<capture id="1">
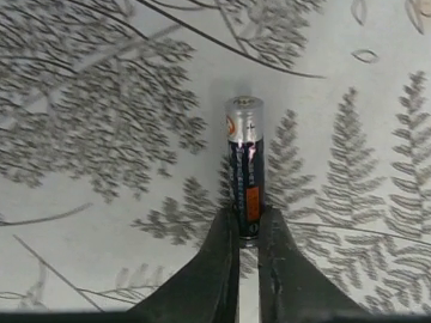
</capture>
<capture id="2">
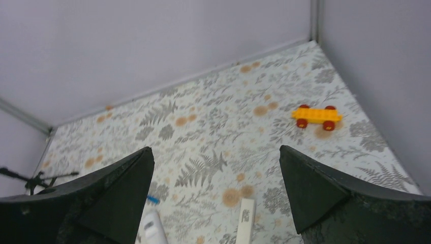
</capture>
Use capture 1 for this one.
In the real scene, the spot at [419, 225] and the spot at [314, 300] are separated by 0.094 meters, point to point.
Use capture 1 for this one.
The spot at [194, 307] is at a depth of 0.079 meters.
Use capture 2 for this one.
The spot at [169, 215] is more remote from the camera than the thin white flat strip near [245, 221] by 0.089 meters.
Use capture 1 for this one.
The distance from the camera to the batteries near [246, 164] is 0.137 meters.
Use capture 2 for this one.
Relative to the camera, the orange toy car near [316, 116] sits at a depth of 0.551 meters.
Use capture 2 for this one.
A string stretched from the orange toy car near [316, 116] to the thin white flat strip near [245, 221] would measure 0.307 meters.
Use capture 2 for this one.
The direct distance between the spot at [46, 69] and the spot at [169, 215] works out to 0.681 meters.
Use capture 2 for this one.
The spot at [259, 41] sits 0.775 meters from the camera.
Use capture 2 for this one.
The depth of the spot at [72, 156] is 0.815 meters.
